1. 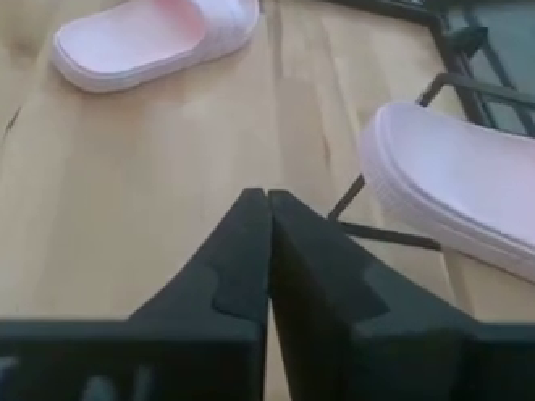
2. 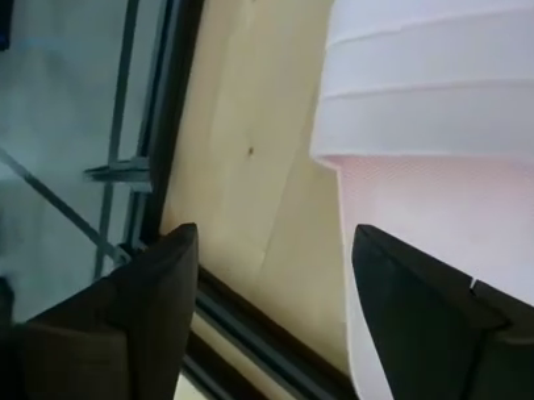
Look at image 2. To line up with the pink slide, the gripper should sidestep right.
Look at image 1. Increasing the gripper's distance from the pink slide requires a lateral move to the right.
